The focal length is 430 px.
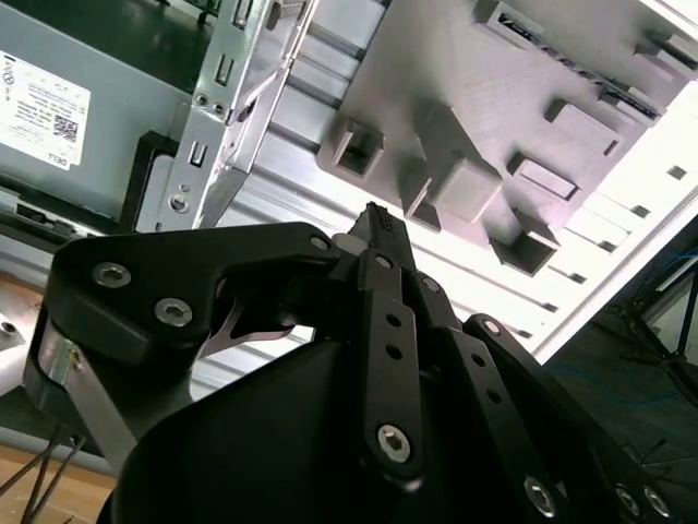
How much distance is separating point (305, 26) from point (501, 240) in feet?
0.78

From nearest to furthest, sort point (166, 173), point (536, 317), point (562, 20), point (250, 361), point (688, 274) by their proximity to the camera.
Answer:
point (166, 173) → point (562, 20) → point (536, 317) → point (250, 361) → point (688, 274)

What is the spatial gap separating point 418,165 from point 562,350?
4.668 ft

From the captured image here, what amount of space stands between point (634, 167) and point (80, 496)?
105.7 cm

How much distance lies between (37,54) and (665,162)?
0.42 metres

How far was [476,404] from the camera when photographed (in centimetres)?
8.2

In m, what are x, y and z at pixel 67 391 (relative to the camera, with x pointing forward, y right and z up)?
(0.081, -0.053, -0.025)

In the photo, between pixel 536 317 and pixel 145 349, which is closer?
pixel 145 349

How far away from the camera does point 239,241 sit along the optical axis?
10.3 cm

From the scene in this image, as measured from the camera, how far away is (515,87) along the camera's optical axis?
317 mm

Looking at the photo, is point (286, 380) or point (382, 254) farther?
point (382, 254)

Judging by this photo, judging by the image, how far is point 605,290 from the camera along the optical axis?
0.41m

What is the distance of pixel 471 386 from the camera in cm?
8.6

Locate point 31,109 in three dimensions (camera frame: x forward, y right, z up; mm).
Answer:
(191, -141, 66)

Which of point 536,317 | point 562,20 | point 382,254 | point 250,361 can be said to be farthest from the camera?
point 250,361

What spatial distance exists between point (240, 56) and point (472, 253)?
0.29 m

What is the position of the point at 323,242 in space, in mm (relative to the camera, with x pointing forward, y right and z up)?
(123, -7, 4)

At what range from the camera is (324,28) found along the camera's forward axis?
0.31 m

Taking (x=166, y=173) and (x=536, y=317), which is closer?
(x=166, y=173)

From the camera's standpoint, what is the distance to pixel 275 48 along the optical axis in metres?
0.21

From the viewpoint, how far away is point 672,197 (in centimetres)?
36.2

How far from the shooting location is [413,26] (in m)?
0.30

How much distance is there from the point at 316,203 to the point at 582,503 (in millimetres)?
320
